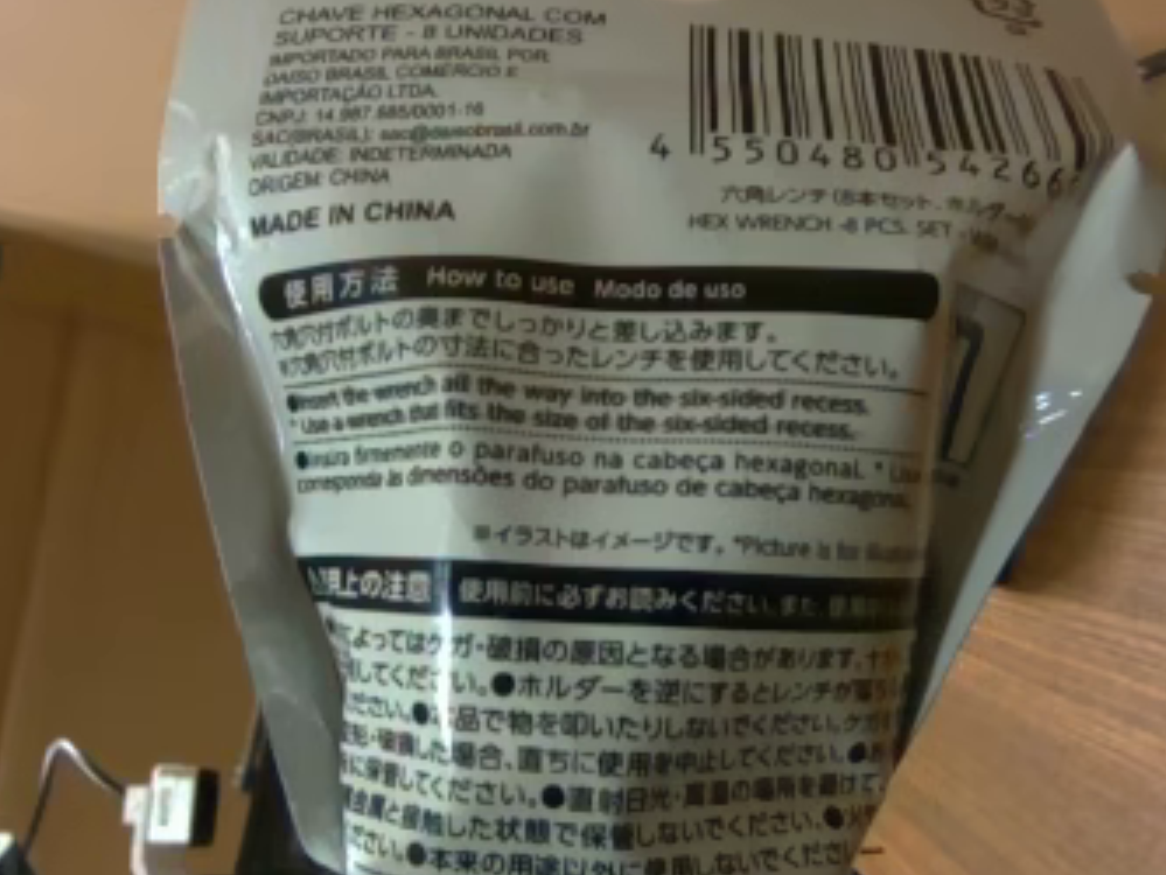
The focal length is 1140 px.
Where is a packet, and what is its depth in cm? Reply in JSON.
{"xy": [656, 302], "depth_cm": 7.4}
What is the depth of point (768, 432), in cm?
7.3
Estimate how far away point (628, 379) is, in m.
0.07
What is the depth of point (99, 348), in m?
1.15
